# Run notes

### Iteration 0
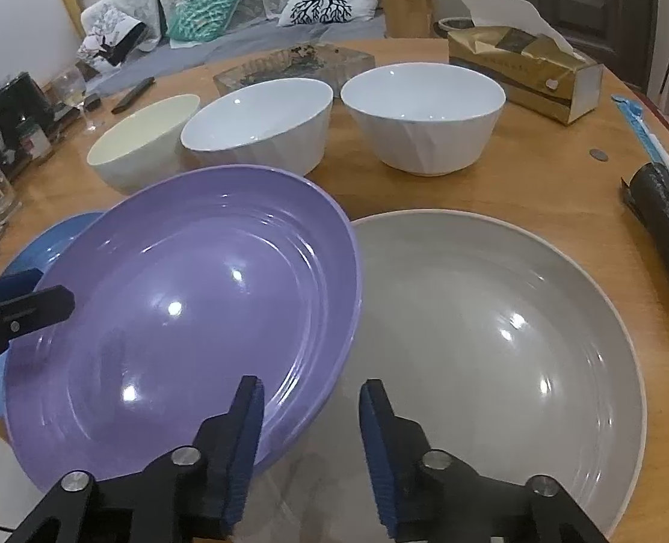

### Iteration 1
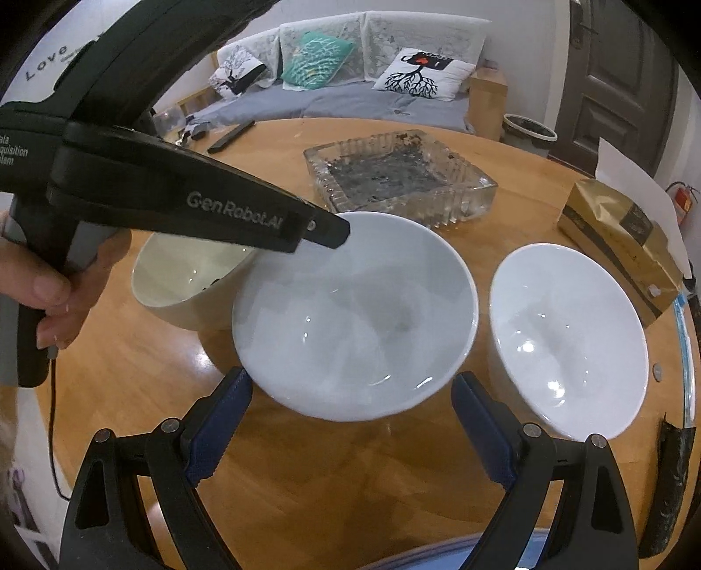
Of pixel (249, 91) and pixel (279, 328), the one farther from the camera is pixel (249, 91).
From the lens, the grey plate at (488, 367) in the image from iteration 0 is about sixteen centimetres away.
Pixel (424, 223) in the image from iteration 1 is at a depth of twenty-one centimetres.
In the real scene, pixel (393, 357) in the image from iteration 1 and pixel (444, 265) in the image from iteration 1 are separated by five centimetres, point to point.
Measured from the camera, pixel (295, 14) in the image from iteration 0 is one hundred eighteen centimetres away.
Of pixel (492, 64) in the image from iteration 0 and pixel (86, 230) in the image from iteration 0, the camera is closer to pixel (86, 230) in the image from iteration 0.
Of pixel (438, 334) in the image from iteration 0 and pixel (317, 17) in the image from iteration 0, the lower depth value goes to pixel (438, 334) in the image from iteration 0.
